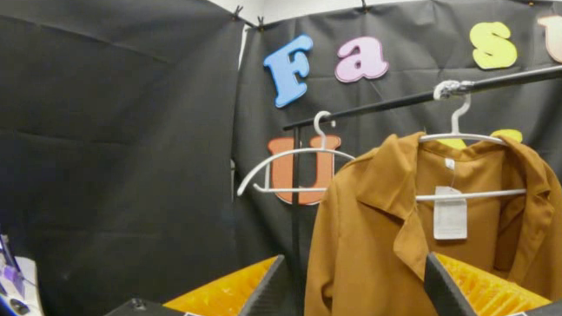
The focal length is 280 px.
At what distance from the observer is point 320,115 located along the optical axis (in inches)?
22.17

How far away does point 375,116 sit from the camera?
95.6 centimetres

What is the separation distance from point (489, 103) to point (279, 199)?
35.67 inches

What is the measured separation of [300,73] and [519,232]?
1.089 m

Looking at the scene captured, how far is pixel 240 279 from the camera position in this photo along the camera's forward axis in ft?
0.433

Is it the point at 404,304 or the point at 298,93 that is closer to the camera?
the point at 404,304

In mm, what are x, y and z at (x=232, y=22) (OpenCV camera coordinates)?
(-312, -812, 1336)

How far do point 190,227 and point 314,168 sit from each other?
566 mm

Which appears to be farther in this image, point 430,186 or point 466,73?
point 466,73

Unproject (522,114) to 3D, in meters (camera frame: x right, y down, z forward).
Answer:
(0.795, -0.159, 0.657)

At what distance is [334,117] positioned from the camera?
54.8 centimetres

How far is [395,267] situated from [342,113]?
1.121ft

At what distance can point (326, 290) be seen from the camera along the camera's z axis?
331mm

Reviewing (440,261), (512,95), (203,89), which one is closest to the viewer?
(440,261)

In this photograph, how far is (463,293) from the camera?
88mm

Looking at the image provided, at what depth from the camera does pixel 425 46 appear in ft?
2.891

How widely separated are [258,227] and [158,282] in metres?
0.522

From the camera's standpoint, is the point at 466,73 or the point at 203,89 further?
the point at 203,89

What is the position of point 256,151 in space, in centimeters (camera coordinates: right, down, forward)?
(-11.0, -3.1, 124.0)

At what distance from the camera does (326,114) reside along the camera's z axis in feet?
1.835

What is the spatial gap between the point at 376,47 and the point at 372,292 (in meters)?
1.025

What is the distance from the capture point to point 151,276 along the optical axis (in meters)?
0.896

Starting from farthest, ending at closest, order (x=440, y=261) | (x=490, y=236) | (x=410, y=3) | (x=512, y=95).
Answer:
(x=410, y=3) > (x=512, y=95) > (x=490, y=236) > (x=440, y=261)
